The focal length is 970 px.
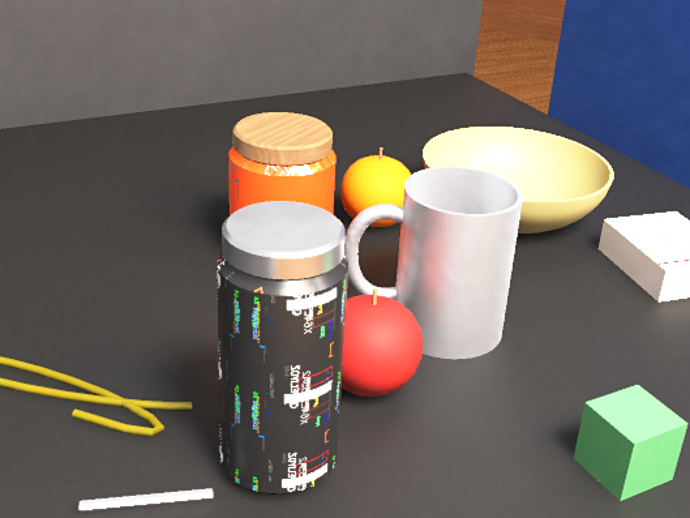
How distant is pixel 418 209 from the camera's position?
59.4 cm

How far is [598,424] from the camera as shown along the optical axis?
20.50 inches

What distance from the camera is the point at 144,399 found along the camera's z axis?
0.577 metres

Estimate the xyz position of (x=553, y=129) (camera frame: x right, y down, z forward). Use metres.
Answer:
(0.221, -0.137, 1.016)

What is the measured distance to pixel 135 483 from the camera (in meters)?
0.515

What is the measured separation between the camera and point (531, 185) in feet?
2.827

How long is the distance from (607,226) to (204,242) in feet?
1.038

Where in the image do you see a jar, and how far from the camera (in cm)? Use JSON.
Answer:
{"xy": [281, 345], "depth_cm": 45.9}

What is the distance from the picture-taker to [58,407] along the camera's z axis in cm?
56.8

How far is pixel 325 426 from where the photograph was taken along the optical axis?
19.53 inches

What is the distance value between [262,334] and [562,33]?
909 millimetres

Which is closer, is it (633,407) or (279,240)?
(279,240)

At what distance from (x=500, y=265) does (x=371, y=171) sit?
188 millimetres

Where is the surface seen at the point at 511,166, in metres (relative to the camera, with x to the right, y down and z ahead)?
(0.151, -0.084, 0.873)

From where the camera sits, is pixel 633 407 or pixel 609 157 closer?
pixel 633 407

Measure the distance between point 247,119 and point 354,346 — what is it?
22.3cm

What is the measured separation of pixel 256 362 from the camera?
46.6 centimetres

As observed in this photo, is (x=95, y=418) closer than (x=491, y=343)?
Yes
